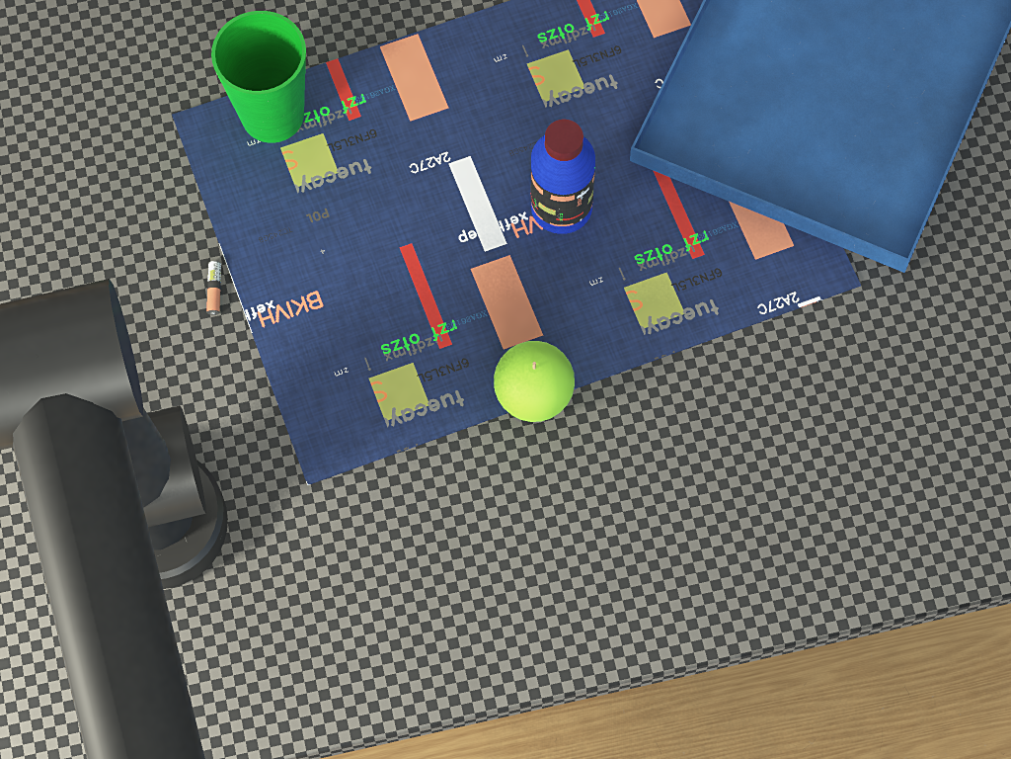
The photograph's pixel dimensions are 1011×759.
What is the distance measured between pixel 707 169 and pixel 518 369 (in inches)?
10.20

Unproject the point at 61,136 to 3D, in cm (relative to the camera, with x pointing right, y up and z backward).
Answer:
(-37.4, 20.4, -190.7)

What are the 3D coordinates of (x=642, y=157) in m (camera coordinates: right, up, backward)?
(0.113, 0.184, -1.877)

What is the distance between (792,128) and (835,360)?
0.208 meters

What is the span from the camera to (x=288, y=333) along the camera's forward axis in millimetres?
1840

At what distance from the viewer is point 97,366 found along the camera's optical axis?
1270mm

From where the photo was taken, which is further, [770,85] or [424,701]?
[770,85]

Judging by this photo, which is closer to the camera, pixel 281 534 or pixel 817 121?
pixel 281 534

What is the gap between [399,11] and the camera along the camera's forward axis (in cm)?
194.7

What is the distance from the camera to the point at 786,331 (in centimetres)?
183.9

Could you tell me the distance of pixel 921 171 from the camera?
188.3 cm

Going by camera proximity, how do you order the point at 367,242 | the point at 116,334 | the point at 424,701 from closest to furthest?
the point at 116,334 → the point at 424,701 → the point at 367,242

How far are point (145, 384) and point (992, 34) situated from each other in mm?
772

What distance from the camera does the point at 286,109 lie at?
6.049ft

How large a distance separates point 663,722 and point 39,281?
3.226ft

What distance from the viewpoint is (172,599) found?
1.763 metres

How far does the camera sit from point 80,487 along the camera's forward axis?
126.1 centimetres

